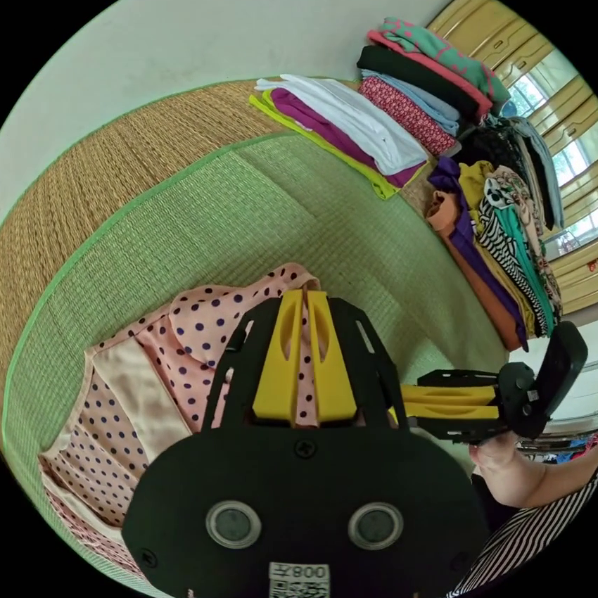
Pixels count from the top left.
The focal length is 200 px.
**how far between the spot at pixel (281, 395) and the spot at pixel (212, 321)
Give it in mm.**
91 millimetres

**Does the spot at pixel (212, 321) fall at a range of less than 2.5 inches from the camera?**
No

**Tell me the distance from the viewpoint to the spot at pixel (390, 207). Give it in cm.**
26.3 centimetres

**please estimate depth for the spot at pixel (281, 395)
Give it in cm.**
6.7 centimetres

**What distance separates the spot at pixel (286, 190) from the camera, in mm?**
203 millimetres

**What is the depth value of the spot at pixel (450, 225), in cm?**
26.6 centimetres

